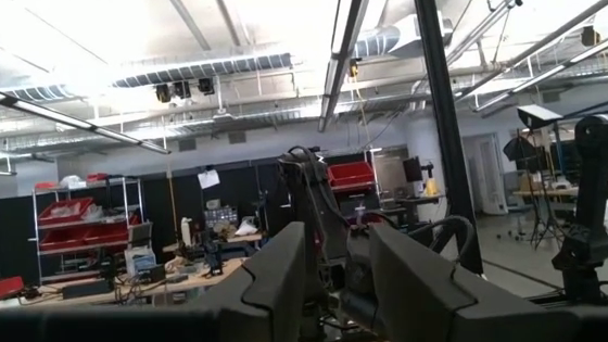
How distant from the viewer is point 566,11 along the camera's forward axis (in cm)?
393.3

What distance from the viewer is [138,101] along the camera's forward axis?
457.1 cm

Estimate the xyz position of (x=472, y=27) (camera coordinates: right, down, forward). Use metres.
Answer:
(1.900, -1.612, 3.953)

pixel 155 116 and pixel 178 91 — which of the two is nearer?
pixel 178 91

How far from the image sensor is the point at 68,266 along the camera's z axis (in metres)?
4.244

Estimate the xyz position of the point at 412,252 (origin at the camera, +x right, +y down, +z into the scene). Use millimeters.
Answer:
(25, 19, 81)

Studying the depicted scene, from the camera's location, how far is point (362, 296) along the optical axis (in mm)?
443

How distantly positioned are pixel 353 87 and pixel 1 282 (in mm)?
4069

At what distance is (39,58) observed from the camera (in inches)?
137.49

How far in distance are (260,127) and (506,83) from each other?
11.850ft

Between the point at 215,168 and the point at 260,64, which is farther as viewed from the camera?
the point at 215,168

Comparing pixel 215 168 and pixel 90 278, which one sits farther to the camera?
pixel 215 168

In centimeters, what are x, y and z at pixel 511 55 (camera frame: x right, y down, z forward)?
(264.6, -146.4, 445.2)

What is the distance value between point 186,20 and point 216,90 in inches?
52.99

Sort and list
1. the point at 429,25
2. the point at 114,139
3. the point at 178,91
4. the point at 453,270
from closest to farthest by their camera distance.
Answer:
the point at 453,270
the point at 429,25
the point at 178,91
the point at 114,139

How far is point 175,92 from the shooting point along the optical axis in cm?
452.1

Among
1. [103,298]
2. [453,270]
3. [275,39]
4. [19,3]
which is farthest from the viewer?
[275,39]

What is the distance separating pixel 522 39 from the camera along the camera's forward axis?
4338 mm

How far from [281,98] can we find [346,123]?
3.711 ft

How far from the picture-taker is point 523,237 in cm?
505.4

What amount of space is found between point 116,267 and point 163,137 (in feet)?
10.343

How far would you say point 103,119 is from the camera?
4563 mm

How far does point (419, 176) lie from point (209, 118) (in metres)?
2.971
